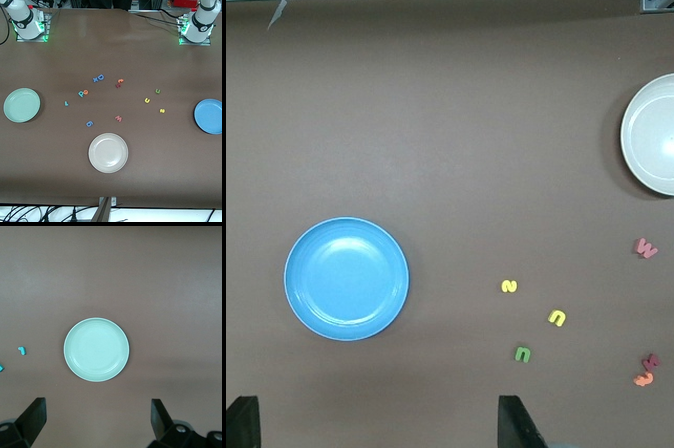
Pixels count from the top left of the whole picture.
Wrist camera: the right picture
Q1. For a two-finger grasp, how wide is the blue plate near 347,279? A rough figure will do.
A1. 20 centimeters

